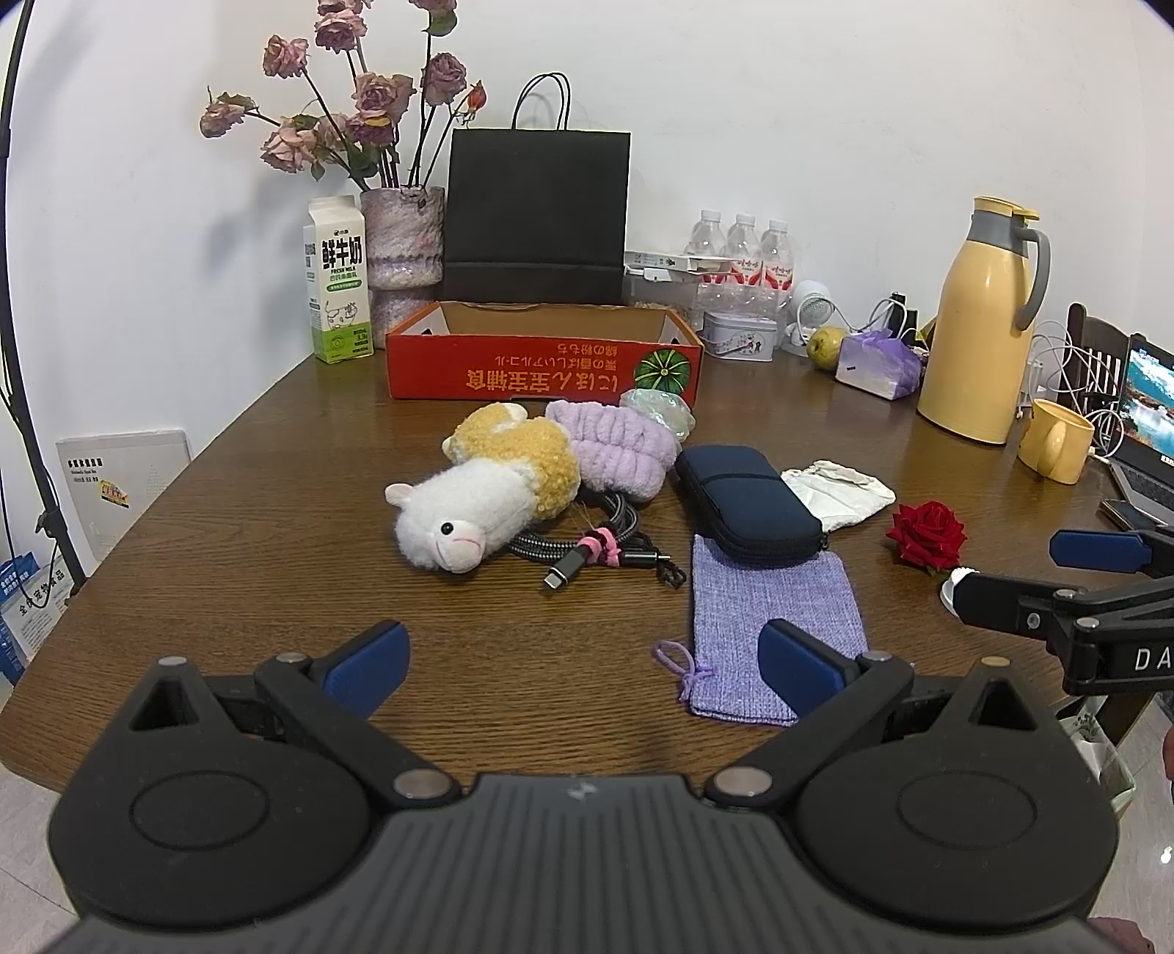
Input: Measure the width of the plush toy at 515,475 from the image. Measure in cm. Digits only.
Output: 11.5
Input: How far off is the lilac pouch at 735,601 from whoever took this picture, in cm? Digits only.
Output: 28.6
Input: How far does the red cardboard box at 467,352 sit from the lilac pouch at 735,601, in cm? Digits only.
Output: 37.3
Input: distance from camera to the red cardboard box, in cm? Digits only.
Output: 53.1
